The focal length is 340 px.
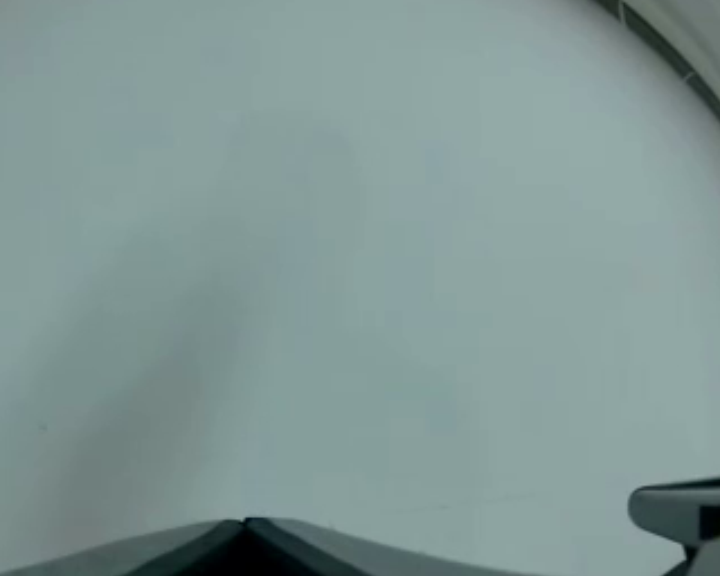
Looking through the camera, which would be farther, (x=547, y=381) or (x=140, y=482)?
(x=547, y=381)

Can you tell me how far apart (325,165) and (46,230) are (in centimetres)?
37.6

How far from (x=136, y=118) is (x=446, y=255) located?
18.49 inches

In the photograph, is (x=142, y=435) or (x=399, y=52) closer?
(x=142, y=435)

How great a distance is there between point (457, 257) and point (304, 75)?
0.358m

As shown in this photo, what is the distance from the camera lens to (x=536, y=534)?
0.448 m

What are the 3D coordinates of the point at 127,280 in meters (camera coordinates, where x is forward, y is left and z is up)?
(0.332, 0.261, 0.019)

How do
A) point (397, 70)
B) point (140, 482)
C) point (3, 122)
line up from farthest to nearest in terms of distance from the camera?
point (397, 70) → point (3, 122) → point (140, 482)

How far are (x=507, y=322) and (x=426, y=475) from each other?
0.245 metres

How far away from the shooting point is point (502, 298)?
51.8 centimetres

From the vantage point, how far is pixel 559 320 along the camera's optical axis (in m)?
0.555

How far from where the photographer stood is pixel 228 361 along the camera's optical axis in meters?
0.351

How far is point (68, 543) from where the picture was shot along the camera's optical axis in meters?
0.217

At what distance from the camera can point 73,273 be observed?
0.308m

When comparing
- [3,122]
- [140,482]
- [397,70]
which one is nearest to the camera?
[140,482]

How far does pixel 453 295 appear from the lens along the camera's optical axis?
48.5cm

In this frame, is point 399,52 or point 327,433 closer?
point 327,433

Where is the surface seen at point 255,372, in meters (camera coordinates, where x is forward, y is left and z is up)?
(0.359, 0.114, -0.093)

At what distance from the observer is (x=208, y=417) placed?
325 millimetres

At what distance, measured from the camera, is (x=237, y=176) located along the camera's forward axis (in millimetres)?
419

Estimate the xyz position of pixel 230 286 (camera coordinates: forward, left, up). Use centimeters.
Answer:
(37.5, 14.6, 0.5)

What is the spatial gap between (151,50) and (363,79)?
13.35 inches

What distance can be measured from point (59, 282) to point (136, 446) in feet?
0.721
